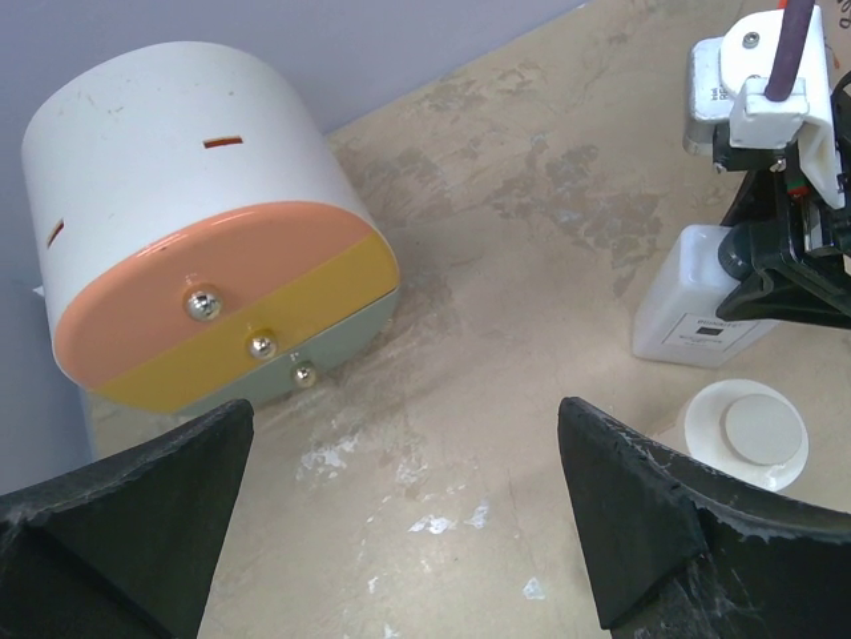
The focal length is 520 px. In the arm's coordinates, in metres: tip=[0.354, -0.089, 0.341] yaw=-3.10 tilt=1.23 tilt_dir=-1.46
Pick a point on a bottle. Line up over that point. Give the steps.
Bottle: at (678, 329)
Going straight down, the gripper lands at: (489, 496)
Offset right in the image ≈ 0.151 m
Offset up in the image ≈ 0.107 m
Image right, in the arm's axes = (cos(yaw), sin(yaw)) = (cos(-3.10), sin(-3.10)) = (-0.999, -0.042)
Image up, in the arm's axes = (-sin(yaw), cos(yaw)) = (0.042, -0.999)
Move = offset right × image right + offset up × image up = 0.151 × (-0.999, -0.042) + 0.107 × (0.042, -0.999) = (-0.146, -0.113) m
Goal = tip + move = (0.354, -0.089) + (-0.146, -0.113) = (0.208, -0.202) m
Length of the move = √((-0.146)² + (-0.113)²) = 0.185 m
Already lined up (within 0.02 m)? 0.185 ≥ 0.02, so no
